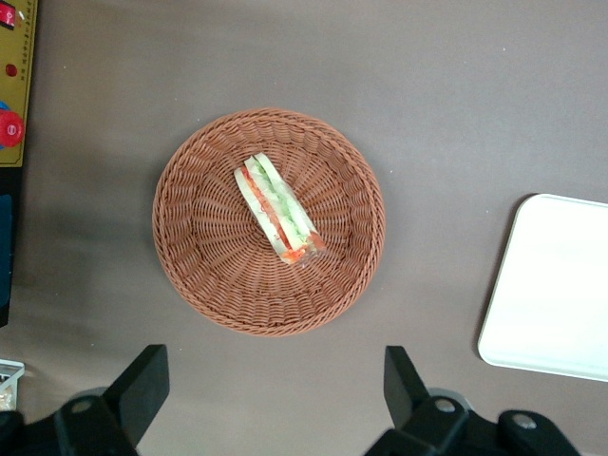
Prompt: Pixel x=129, y=173 is how far from the basket at x=181, y=256? Give it in cm. No need to be exact.
Response: 14 cm

Prompt: whats closer to the camera the tray at x=556, y=285 or the sandwich at x=278, y=210
Response: the sandwich

Prompt: Say the depth of pixel x=101, y=249. Give it in cm. No need to be exact.
Response: 53 cm

Prompt: i need the depth for the basket at x=181, y=256
Give it in cm. No need to be exact.
Response: 50 cm

Prompt: Give me the depth of pixel x=28, y=120. Give it in cm. No need to be exact.
Response: 49 cm

